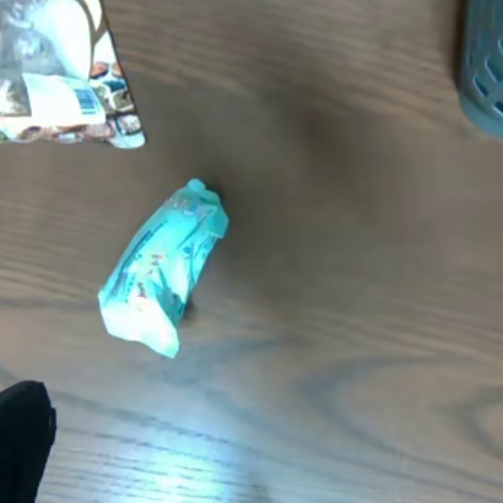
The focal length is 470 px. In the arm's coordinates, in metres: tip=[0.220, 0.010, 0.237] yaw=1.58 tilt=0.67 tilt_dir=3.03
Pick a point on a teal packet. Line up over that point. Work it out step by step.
Teal packet: pixel (148, 287)
Going straight down, the gripper lands at: (243, 362)
Offset right in the image ≈ -0.061 m
Offset up in the image ≈ 0.047 m
Image right, in the arm's axes = (cos(yaw), sin(yaw)) = (cos(1.58), sin(1.58)) = (-0.009, 1.000)
Image up, in the arm's axes = (-sin(yaw), cos(yaw)) = (-1.000, -0.009)
Move = offset right × image right + offset up × image up = -0.061 × (-0.009, 1.000) + 0.047 × (-1.000, -0.009) = (-0.046, -0.061) m
Goal = tip + move = (0.220, 0.010) + (-0.046, -0.061) = (0.174, -0.051) m
Length of the move = √((-0.046)² + (-0.061)²) = 0.076 m
Lined up before the move (within 0.02 m)? 0.076 ≥ 0.02, so no
